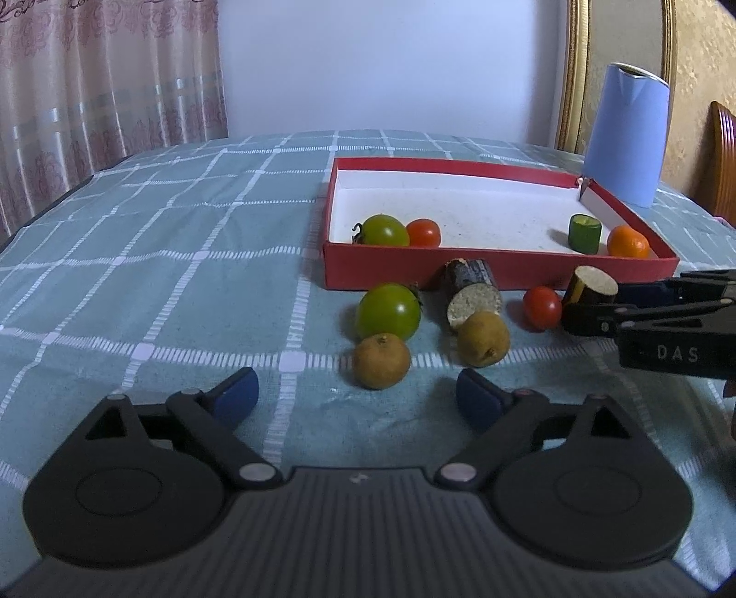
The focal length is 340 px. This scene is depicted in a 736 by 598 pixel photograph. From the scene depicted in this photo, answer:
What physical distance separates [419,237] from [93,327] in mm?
237

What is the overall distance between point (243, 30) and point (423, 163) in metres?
1.130

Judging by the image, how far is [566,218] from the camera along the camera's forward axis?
32.1 centimetres

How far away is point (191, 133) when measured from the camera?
110.9cm

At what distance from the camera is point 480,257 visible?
0.648ft

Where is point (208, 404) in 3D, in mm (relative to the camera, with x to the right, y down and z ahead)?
(-49, 37, 100)

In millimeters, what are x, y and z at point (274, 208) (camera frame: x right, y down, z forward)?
(-81, -80, 324)

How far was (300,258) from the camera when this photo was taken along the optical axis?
0.248 metres

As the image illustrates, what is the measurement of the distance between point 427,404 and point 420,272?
0.085 meters

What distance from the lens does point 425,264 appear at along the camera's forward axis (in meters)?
0.202

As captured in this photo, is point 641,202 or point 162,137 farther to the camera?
point 162,137

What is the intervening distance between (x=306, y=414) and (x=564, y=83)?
110.8 cm

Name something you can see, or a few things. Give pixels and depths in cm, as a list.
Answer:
- blue roll (628, 133): 36.7 cm
- brown fruit (381, 361): 14.7 cm
- red tomato (543, 307): 18.1 cm
- checked tabletop (161, 275): 23.1 cm

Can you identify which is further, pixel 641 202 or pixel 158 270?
pixel 641 202

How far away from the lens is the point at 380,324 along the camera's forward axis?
0.165 metres

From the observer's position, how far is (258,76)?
3.462 feet

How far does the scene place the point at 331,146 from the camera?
529 millimetres

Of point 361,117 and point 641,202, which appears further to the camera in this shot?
point 361,117
